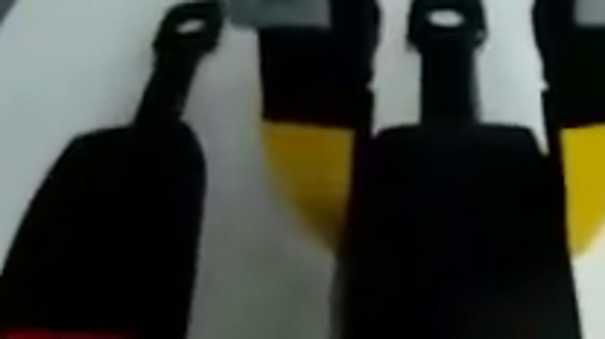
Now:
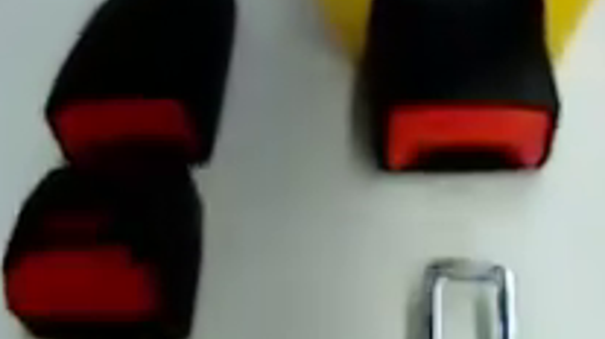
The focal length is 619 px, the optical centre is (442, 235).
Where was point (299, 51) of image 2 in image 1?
[277, 226]
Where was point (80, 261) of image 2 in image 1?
out of view
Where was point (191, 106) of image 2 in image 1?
out of view
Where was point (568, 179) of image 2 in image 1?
out of view
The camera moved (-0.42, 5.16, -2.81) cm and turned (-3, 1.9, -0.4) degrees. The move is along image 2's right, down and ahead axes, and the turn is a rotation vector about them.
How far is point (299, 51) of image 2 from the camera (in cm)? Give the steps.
In image 1: (277, 226)
Lens distortion: too large to triangulate
Depth by eye ≈ 20.2 cm
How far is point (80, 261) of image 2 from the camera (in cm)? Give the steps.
In image 1: out of view, so can't triangulate
Depth by eye ≈ 12.9 cm
